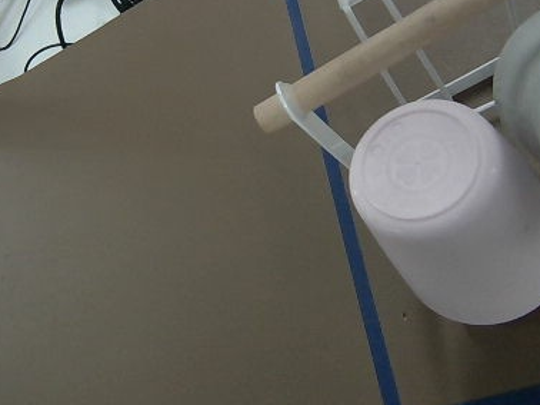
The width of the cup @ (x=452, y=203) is 6 centimetres.
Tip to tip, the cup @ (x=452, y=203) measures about 9 centimetres.
